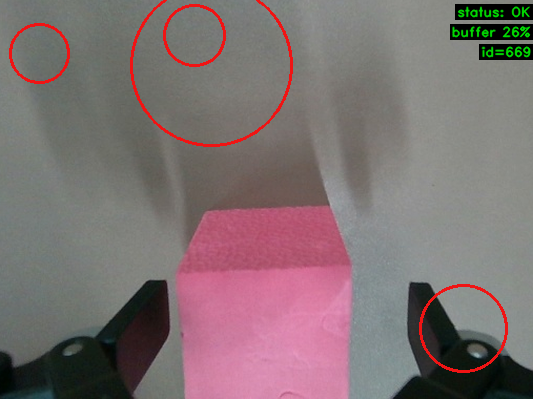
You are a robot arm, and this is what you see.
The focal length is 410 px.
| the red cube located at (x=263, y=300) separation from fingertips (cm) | 3.6 |
